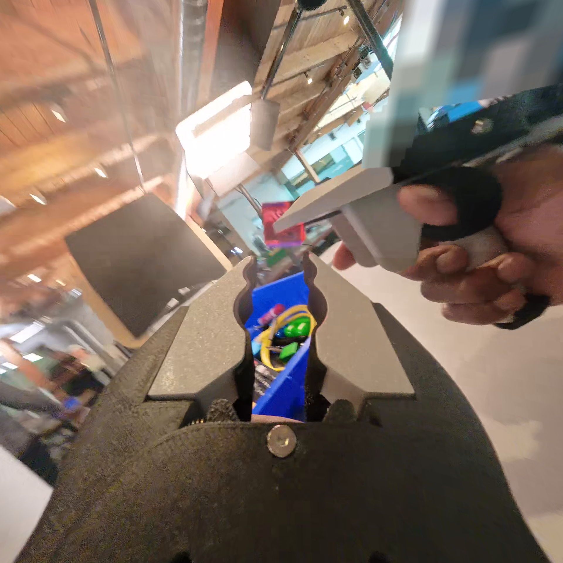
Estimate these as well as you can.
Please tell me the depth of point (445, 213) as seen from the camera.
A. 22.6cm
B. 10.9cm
B
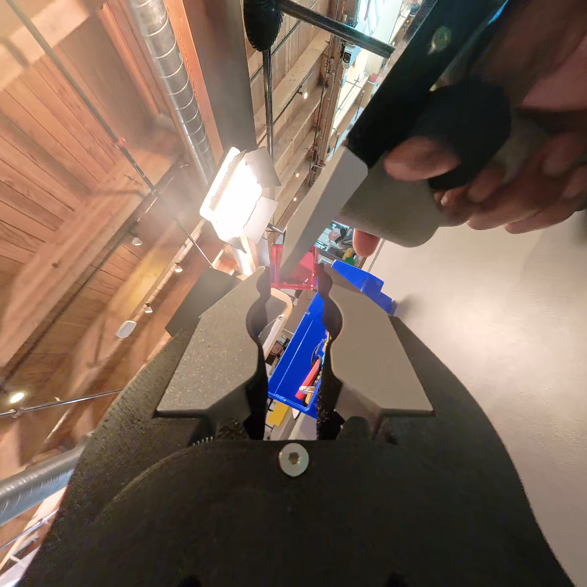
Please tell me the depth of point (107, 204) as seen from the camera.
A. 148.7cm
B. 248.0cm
B
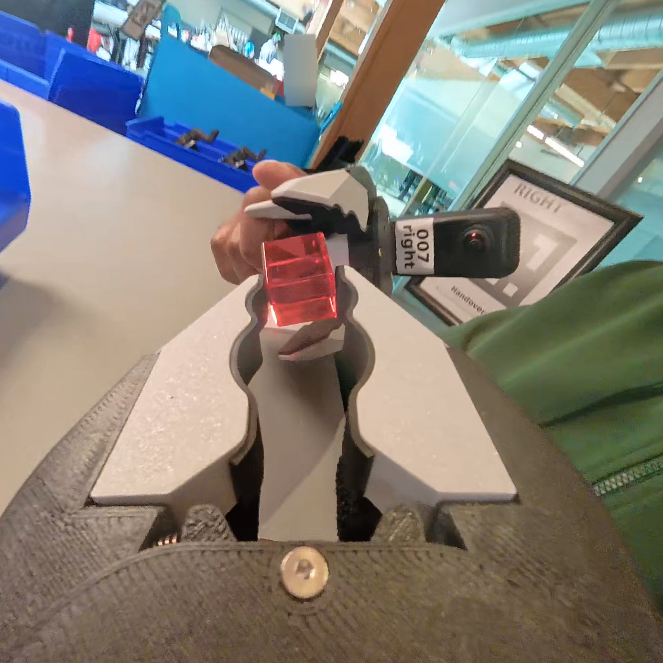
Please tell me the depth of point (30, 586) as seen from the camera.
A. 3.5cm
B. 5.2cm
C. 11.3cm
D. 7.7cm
B
